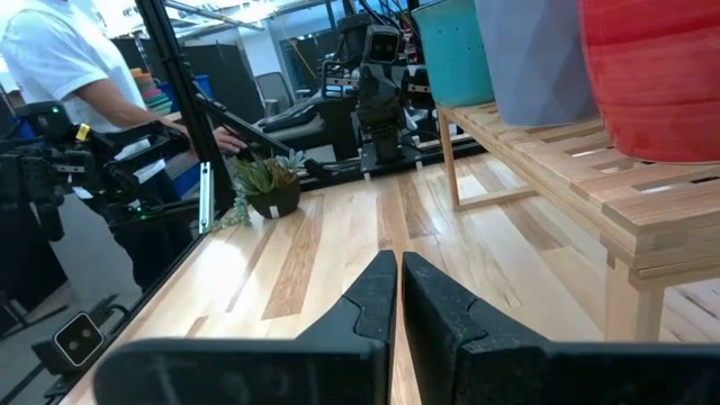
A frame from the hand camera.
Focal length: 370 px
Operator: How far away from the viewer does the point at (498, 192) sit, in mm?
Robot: around 552 mm
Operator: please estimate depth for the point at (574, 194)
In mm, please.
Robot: around 156 mm
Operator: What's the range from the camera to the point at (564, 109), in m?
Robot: around 0.233 m
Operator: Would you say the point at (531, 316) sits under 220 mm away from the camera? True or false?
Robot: false
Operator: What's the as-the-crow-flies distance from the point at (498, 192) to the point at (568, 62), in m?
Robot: around 0.348 m
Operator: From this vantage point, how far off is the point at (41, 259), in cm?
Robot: around 274.4 cm
